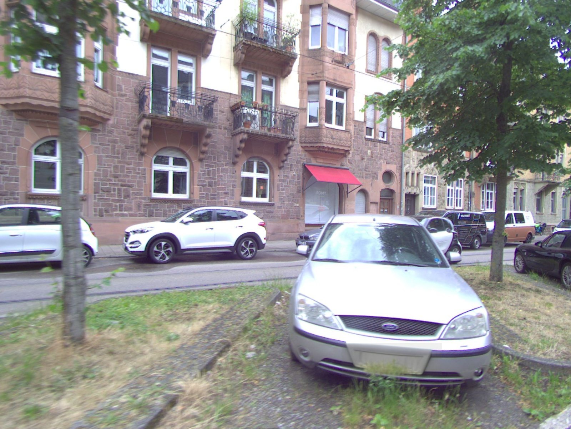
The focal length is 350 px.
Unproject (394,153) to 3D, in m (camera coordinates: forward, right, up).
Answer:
(21.41, 6.53, 3.48)

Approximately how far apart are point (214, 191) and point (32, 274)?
835cm

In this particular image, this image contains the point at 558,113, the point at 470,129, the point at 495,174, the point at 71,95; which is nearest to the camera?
the point at 71,95

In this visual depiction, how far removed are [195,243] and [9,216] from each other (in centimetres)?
452

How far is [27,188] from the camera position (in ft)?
37.7

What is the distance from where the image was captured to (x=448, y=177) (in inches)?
279

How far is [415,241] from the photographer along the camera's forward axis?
4974 millimetres

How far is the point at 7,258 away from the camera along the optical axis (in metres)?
7.73

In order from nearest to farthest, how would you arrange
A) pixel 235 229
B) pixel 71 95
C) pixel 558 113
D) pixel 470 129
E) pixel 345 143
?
pixel 71 95, pixel 558 113, pixel 470 129, pixel 235 229, pixel 345 143

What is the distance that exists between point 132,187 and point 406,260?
39.7 ft

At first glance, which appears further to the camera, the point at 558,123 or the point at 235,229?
the point at 235,229

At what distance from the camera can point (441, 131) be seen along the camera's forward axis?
668 centimetres

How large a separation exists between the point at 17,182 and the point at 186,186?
19.1 feet

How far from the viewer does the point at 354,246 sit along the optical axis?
513 centimetres

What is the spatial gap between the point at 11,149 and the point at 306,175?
39.6 ft

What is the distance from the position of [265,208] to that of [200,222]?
6426mm

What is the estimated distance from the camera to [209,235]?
1056 centimetres

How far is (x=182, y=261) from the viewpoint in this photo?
9.86m

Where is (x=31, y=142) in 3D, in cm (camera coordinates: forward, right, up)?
(1176, -874, 239)

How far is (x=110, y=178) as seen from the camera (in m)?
12.9

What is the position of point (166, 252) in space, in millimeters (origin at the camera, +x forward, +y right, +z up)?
(9825, -3379, -1042)

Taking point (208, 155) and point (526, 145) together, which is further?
point (208, 155)

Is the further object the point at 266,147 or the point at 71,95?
the point at 266,147
